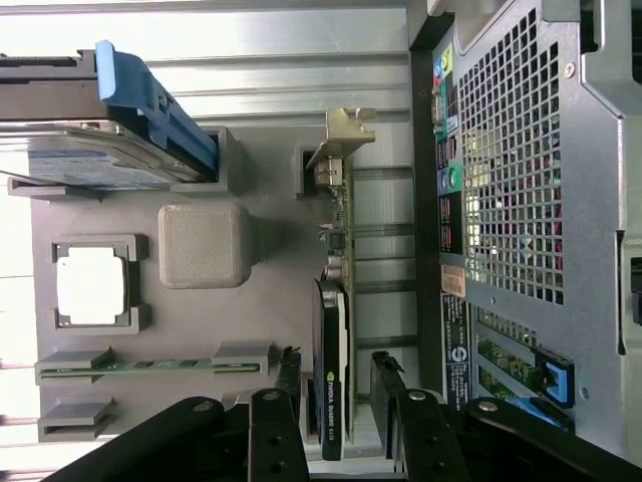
Who is nearer to the camera, the gpu at pixel x=331, y=331 or the spot at pixel x=601, y=25? Reply in plain English.

In the comparison between the gpu at pixel x=331, y=331 and the spot at pixel x=601, y=25, the closer to the camera is the spot at pixel x=601, y=25.

Please compare the spot at pixel x=575, y=238 and the spot at pixel x=455, y=342 and say which is nearer to the camera. Reply in plain English.

Of the spot at pixel x=575, y=238 and the spot at pixel x=455, y=342, the one in front from the camera's view is the spot at pixel x=575, y=238.

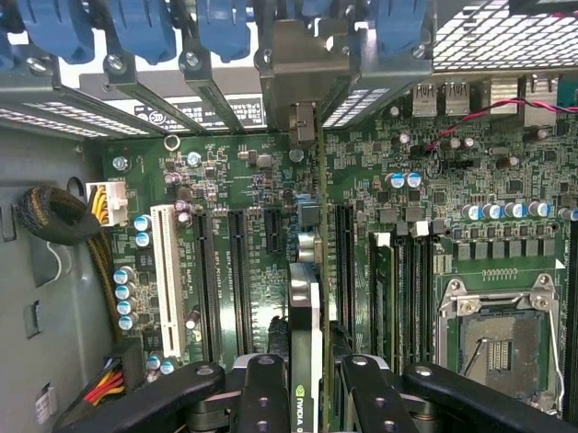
Who is nearer to the camera, the gpu at pixel x=306, y=301 or the empty CPU socket at pixel x=496, y=341? Reply in plain English.

In the comparison between the gpu at pixel x=306, y=301 and the empty CPU socket at pixel x=496, y=341, the closer to the camera is the gpu.

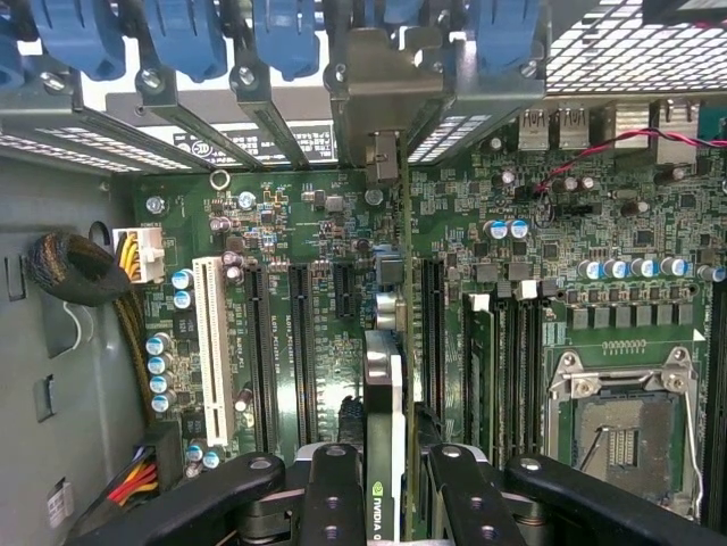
Who is nearer to the camera, the spot at pixel x=100, y=176 or the spot at pixel x=72, y=234? Reply in plain English.

In the comparison between the spot at pixel x=100, y=176 and the spot at pixel x=72, y=234, the closer to the camera is the spot at pixel x=72, y=234.

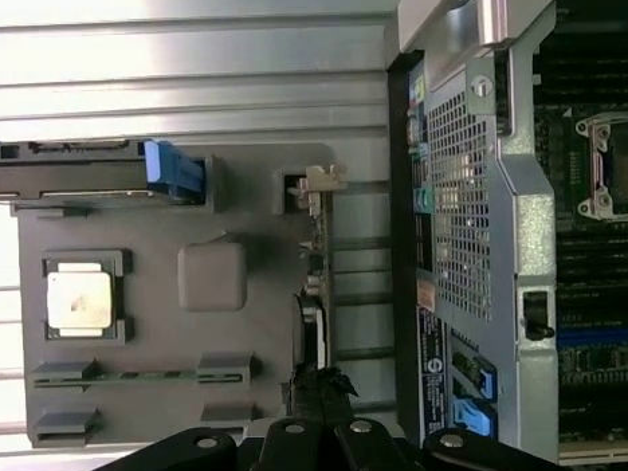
Who is nearer to the camera, the spot at pixel x=524, y=97 or the gpu at pixel x=317, y=289? Reply in plain English.

In the comparison between the spot at pixel x=524, y=97 and the gpu at pixel x=317, y=289, the closer to the camera is the spot at pixel x=524, y=97.

